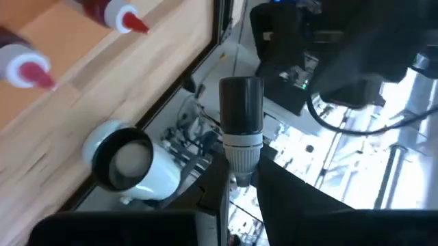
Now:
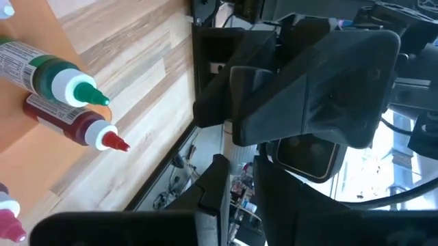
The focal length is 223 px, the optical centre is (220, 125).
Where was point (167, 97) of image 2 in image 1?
[184, 10]
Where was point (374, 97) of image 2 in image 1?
moved
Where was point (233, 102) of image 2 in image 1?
moved
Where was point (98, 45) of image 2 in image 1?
out of view
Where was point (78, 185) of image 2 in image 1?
[96, 85]
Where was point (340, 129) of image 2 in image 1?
moved
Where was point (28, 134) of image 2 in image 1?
[47, 15]
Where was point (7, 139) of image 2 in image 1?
[28, 15]
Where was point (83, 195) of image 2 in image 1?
[101, 97]
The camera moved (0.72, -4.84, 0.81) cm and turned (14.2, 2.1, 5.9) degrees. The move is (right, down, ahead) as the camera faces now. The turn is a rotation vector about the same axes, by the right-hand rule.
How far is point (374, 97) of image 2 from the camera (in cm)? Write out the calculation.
Match in image 1: it moved, so can't triangulate
Estimated depth ≈ 10.7 cm
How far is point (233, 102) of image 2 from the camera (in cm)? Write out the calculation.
Match in image 1: it moved, so can't triangulate
Estimated depth ≈ 8.9 cm
